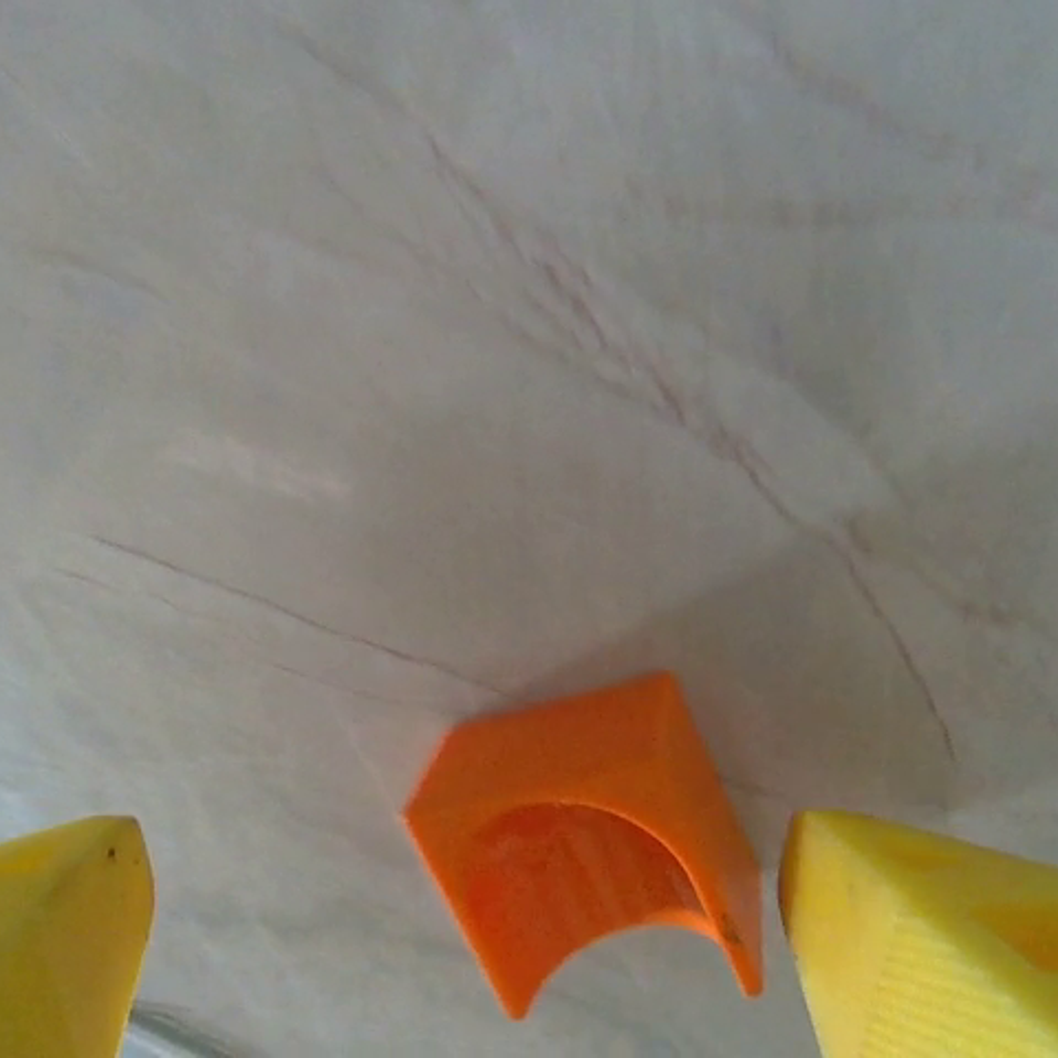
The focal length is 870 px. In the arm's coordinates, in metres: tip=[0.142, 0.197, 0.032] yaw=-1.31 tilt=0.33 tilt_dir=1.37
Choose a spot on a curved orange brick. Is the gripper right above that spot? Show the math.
Curved orange brick: pixel (574, 821)
Spot straight below the gripper: (476, 826)
Error right in the image ≈ 0.010 m
Error up in the image ≈ -0.003 m
Image right, in the arm's axes = (cos(yaw), sin(yaw)) = (cos(-1.31), sin(-1.31)) = (0.258, -0.966)
Image up, in the arm's axes = (-sin(yaw), cos(yaw)) = (0.966, 0.258)
Move = error right × image right + error up × image up = 0.010 × (0.258, -0.966) + (-0.003) × (0.966, 0.258) = (0.000, -0.010) m
Goal = tip + move = (0.142, 0.197) + (0.000, -0.010) = (0.142, 0.187) m
Distance to move = √(0.000² + (-0.010)²) = 0.010 m
Lined up (within 0.02 m)? 0.010 < 0.02, so yes
